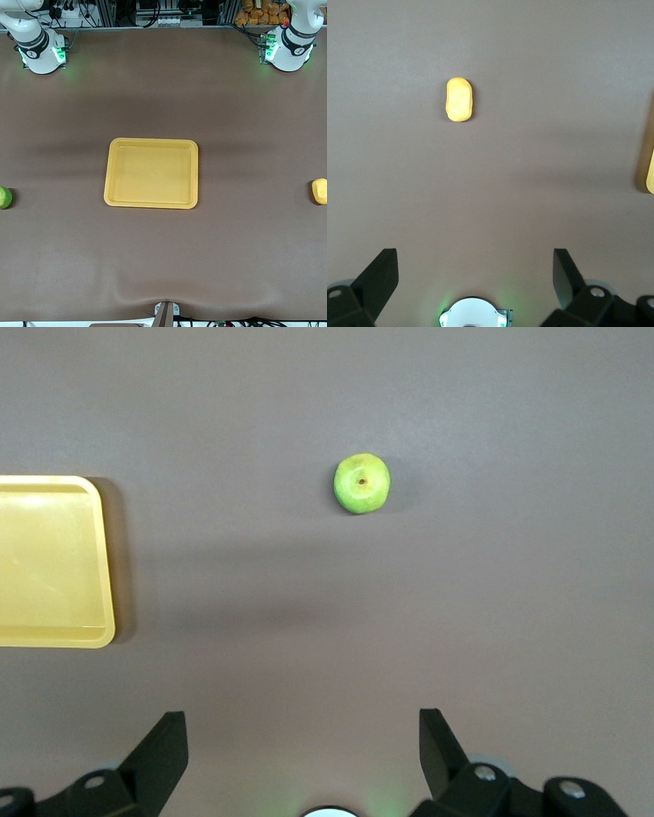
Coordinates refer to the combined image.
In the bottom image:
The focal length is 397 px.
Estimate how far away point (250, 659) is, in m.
0.638
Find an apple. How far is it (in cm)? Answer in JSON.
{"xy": [361, 484], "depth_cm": 51.1}
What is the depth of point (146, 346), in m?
0.545
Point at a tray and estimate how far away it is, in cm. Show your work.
Position in the image: (52, 562)
Edge pixels: (57, 476), (57, 647)
Apparent size = 647 - 476 = 171 px
Real size ~ 26.5 cm
Depth = focal length * real size / apparent size = 397 * 26.5 / 171 = 61.5 cm
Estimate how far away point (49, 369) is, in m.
0.558
